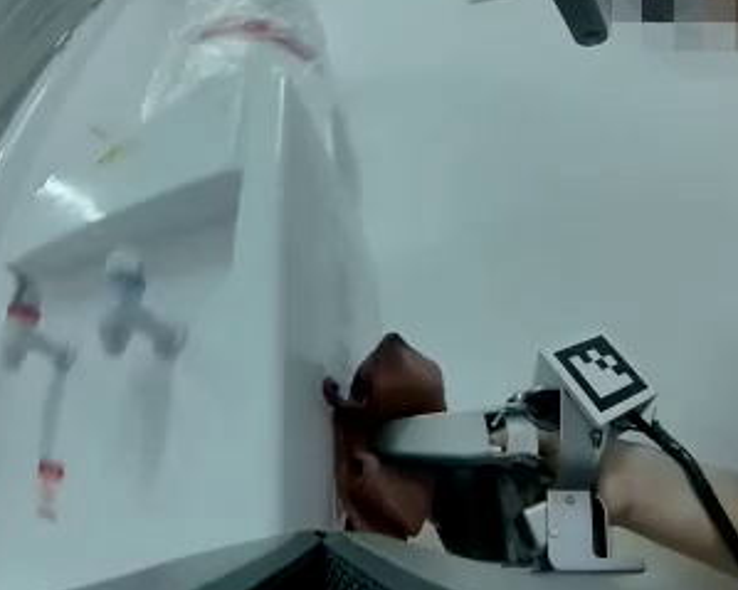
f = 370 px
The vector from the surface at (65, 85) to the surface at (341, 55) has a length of 71.4 cm.
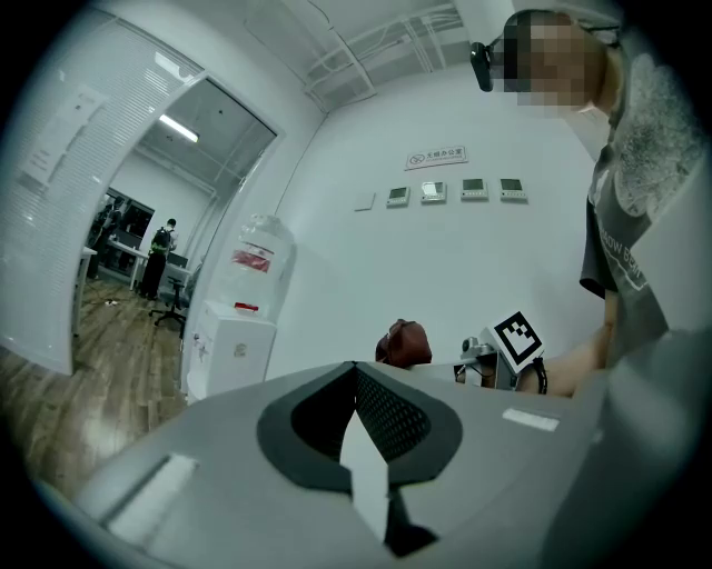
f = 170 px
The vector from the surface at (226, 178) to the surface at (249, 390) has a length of 177.3 cm.
